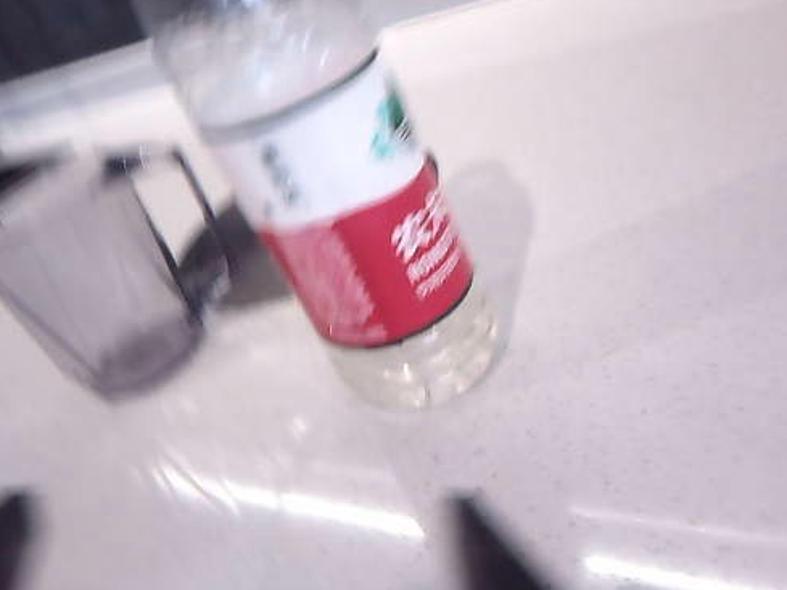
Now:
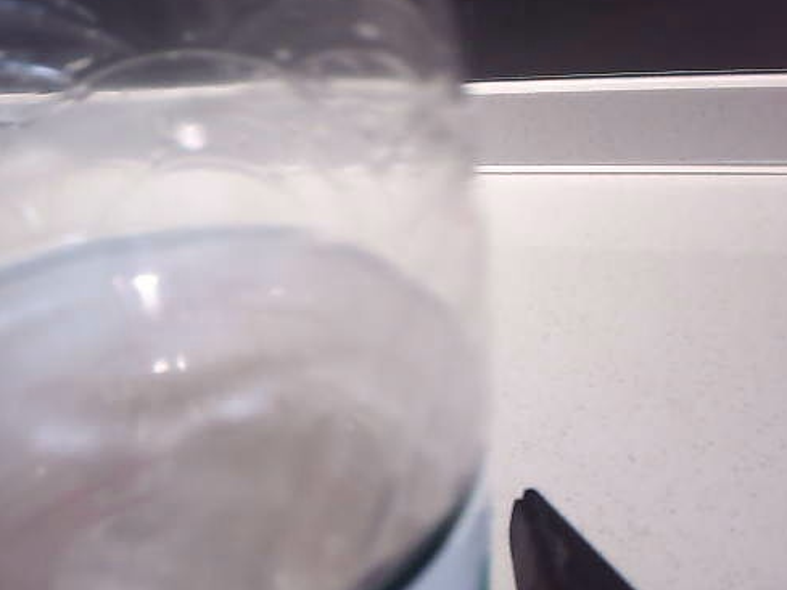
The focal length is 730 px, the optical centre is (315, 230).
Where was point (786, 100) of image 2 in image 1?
out of view
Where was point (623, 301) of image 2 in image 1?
[698, 45]
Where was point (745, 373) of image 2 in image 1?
[769, 73]
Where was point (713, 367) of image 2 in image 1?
[747, 74]
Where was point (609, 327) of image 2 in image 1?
[678, 65]
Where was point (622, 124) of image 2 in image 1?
out of view
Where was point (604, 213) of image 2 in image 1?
out of view
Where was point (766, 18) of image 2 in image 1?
out of view
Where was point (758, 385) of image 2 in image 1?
[775, 78]
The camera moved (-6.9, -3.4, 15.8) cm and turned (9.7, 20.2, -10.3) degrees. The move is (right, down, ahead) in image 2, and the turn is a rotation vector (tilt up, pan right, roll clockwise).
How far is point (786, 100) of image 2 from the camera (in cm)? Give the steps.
In image 1: out of view, so can't triangulate
Depth by eye ~ 43.6 cm
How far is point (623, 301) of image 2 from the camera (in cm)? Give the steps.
In image 1: (698, 45)
Lens distortion: small
Without the rotation = (698, 45) rotated by (-9.7, -20.2, 10.3) degrees = (420, 226)
Parallax in x = 420 - 623 = -203 px
Pixels from centre = 420 - 315 = 105 px
Depth = (focal length * move right - pixels from centre * move ahead) / parallax = (730 * (-6.9) - 105 * 15.8) / (-203) = (-5037 - 1659) / (-203) = -6696 / (-203) = 33.0 cm
